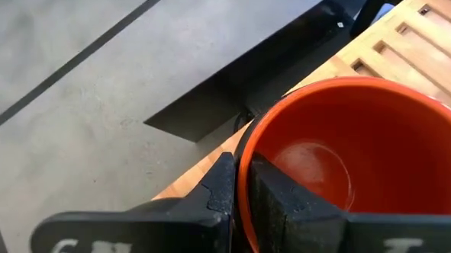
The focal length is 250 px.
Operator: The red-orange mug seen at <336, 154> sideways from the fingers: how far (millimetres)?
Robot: Just about 62 mm right.
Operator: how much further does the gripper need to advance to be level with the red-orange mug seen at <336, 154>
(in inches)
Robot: Roughly 1.4 in.
